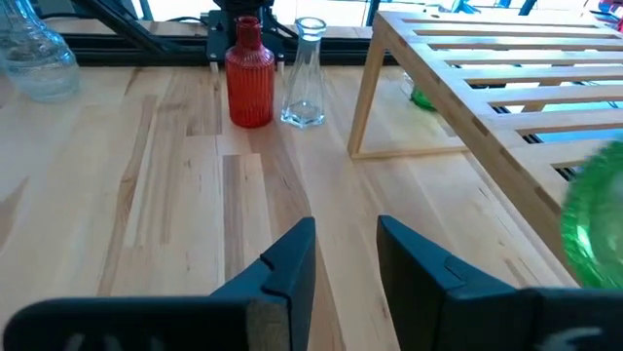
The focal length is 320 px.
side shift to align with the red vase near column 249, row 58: left: 3.5 in
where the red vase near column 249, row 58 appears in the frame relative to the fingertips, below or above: above
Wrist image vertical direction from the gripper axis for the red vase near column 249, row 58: up
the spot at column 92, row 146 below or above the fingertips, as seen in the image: above
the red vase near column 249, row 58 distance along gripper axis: 11.5 in
